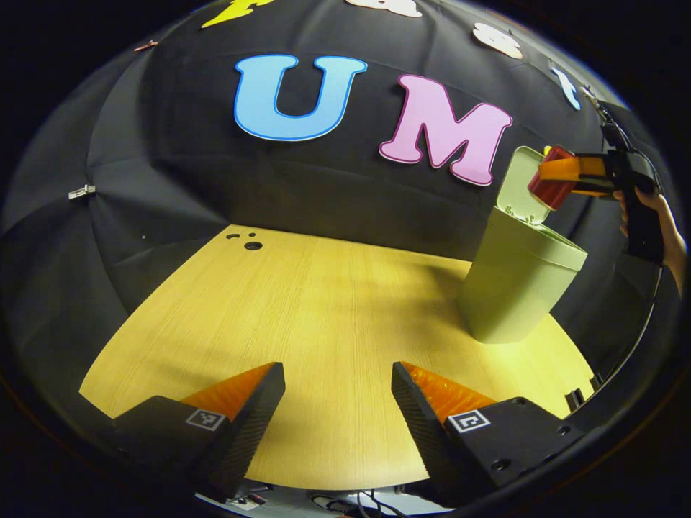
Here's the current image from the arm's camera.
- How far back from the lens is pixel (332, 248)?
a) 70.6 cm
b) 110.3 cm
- a)
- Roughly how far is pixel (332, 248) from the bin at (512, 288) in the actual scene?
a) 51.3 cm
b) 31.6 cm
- a)
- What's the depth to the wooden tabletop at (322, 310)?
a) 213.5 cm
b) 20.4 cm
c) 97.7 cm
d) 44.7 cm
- d)
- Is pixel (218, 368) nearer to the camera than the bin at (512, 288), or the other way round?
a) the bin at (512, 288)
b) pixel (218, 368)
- b)
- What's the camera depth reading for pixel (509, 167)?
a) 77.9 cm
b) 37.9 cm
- b)
